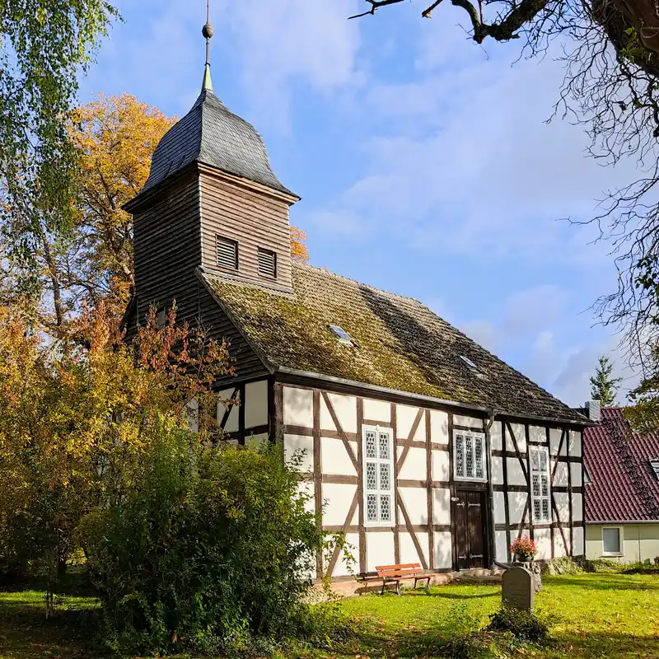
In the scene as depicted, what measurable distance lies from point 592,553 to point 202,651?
2245 cm

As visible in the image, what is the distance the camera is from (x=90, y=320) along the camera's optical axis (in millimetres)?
13531

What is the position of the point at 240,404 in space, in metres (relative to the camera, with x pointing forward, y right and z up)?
(15.30, -1.78, -1.49)

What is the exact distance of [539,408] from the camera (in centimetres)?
2141

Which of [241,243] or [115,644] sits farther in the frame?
[241,243]

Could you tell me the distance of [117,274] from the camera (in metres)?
25.9

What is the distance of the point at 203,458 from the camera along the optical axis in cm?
1017

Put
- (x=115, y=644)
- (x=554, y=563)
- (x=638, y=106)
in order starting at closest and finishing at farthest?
(x=638, y=106) → (x=115, y=644) → (x=554, y=563)

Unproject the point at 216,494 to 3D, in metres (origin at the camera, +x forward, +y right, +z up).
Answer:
(9.82, -1.45, -2.12)

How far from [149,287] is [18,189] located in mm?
7716

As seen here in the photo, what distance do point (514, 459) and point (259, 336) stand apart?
8638 mm

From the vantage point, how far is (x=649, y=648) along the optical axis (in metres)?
10.1

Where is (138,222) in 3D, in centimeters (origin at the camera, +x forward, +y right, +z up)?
(1933, -481, 271)

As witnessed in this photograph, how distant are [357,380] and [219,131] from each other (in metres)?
7.61

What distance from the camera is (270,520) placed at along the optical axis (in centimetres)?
1016

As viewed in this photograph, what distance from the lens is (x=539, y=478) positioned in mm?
21047

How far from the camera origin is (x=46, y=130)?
10906 millimetres

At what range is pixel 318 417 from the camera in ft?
50.0

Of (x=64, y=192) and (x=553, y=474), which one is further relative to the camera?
(x=553, y=474)

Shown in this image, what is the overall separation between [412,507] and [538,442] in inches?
233

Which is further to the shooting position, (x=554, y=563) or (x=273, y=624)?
(x=554, y=563)

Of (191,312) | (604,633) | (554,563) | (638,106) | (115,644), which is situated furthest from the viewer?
(554,563)

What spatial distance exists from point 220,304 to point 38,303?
7.09m
